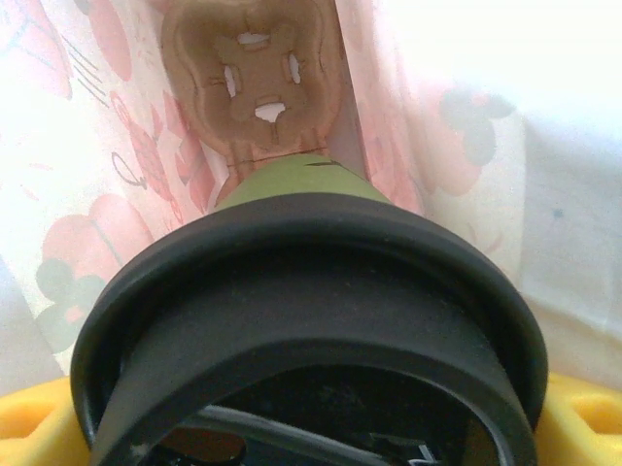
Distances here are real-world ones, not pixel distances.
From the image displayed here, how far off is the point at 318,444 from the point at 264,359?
28mm

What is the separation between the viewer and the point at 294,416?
0.07 m

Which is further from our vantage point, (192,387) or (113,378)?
(113,378)

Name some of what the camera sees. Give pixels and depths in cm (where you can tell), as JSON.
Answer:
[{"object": "brown moulded cup holder", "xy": [253, 78]}, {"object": "black lid", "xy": [300, 282], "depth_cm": 5.7}]

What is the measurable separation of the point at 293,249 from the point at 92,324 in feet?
0.12

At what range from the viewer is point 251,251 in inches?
2.41

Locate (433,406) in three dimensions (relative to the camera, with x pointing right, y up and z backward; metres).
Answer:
(0.022, -0.030, -0.067)

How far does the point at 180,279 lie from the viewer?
6.2cm

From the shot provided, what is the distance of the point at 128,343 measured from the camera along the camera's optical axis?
67mm

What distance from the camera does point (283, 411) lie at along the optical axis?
0.213 ft

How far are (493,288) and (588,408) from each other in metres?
0.03

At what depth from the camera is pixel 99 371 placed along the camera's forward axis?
67mm

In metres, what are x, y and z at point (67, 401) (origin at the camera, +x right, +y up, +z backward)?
(-0.045, -0.030, -0.070)

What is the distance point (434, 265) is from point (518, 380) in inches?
1.17

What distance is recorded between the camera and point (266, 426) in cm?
6.3

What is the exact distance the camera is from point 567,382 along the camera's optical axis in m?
0.08
